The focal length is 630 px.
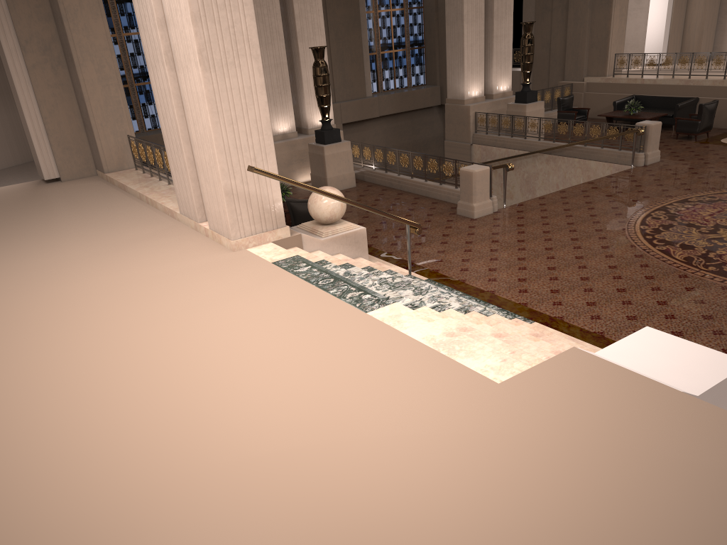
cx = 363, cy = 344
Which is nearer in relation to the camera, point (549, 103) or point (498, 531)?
point (498, 531)

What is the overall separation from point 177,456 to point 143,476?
0.23 m

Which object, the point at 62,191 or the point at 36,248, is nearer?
the point at 36,248

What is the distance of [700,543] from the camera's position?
2.85m

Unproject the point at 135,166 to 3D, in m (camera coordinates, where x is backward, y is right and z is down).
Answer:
(-11.47, -4.19, -3.26)

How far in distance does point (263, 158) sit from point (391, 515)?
500 centimetres

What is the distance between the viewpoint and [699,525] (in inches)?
116

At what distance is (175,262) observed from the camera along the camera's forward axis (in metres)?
7.03

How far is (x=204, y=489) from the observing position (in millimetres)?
3486

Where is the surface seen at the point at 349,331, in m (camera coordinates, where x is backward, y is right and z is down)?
(-5.10, -0.11, -0.11)

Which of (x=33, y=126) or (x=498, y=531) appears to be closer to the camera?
(x=498, y=531)

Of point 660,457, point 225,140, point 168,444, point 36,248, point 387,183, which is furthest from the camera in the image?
point 387,183

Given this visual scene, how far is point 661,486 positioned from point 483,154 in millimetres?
14532

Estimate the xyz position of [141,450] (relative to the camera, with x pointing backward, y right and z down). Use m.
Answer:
(-3.87, -1.37, 0.66)

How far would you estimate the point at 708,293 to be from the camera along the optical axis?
7.37 m

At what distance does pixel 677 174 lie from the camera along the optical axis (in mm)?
12198

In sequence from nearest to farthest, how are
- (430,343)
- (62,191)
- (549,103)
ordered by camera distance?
(430,343)
(62,191)
(549,103)

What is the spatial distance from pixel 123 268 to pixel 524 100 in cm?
1228

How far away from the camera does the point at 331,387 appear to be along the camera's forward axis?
14.2ft

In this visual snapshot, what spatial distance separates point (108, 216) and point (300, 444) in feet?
22.1

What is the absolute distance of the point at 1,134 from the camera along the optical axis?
56.2ft

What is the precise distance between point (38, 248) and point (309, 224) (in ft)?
11.3

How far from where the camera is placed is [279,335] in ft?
16.9
